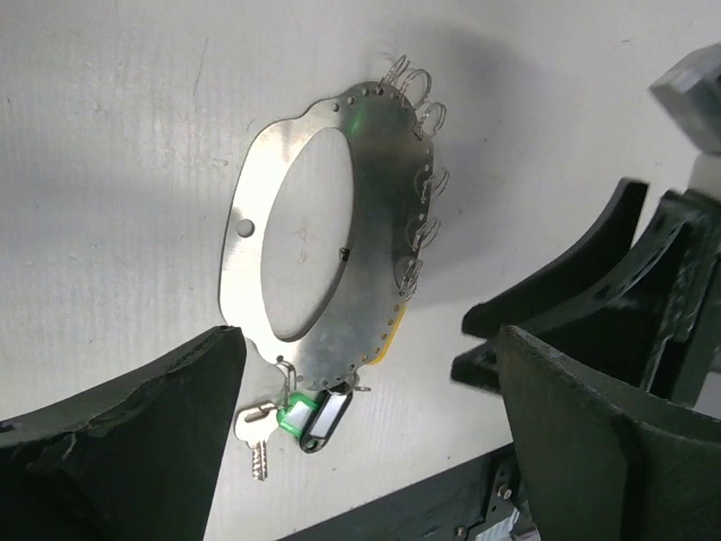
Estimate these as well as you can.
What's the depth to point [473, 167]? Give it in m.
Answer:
0.329
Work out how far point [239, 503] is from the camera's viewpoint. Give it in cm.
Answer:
28.5
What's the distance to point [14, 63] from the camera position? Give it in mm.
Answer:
187
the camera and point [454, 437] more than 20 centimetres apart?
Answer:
Yes
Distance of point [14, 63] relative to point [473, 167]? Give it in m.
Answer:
0.252
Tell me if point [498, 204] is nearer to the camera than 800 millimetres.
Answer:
Yes
